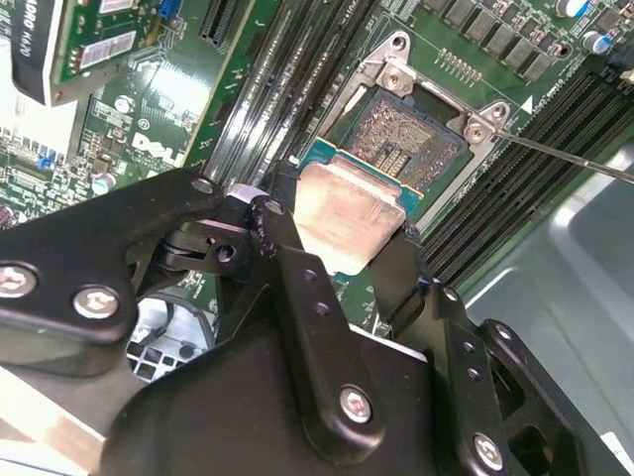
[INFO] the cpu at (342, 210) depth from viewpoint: 0.14 m
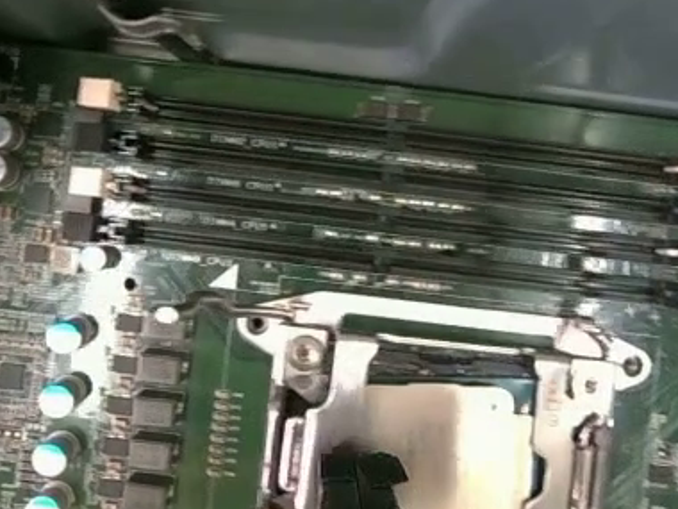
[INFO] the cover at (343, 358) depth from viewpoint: 0.17 m
